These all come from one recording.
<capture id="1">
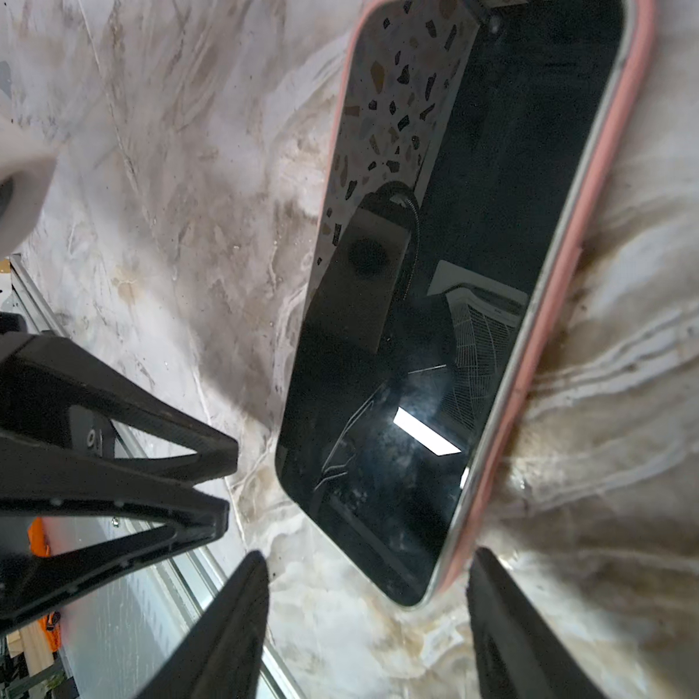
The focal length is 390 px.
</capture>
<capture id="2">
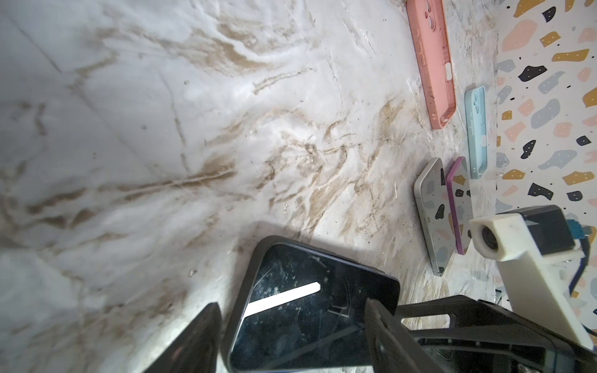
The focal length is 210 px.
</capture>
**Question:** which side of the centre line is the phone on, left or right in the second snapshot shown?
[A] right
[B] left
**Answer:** [A] right

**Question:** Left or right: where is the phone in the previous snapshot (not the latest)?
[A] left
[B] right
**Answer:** [B] right

